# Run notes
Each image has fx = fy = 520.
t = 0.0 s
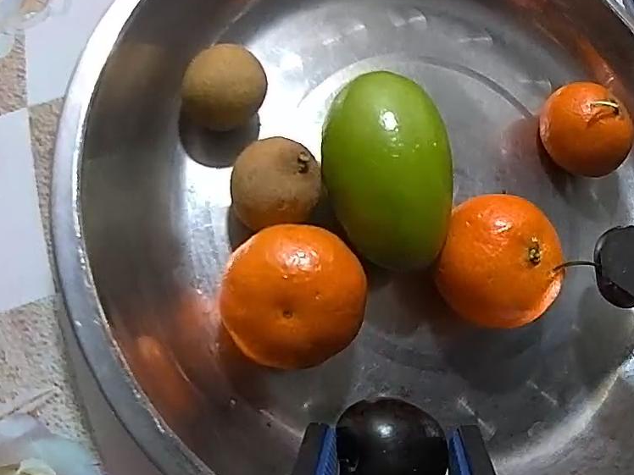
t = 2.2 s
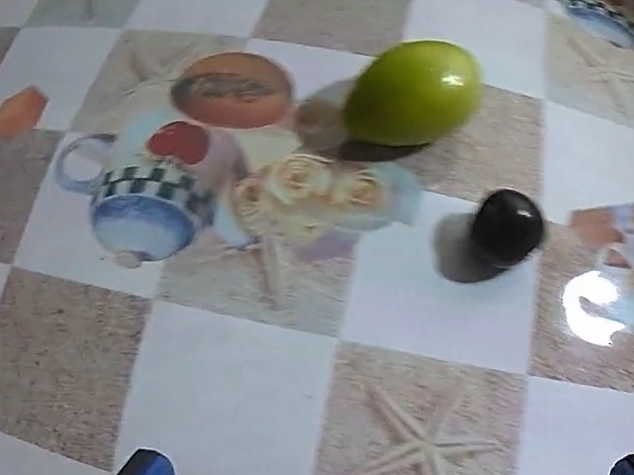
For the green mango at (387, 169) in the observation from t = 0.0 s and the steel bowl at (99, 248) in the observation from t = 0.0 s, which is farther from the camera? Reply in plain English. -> The green mango, I'd say.
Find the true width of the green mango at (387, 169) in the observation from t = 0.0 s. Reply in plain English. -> roughly 3.5 centimetres
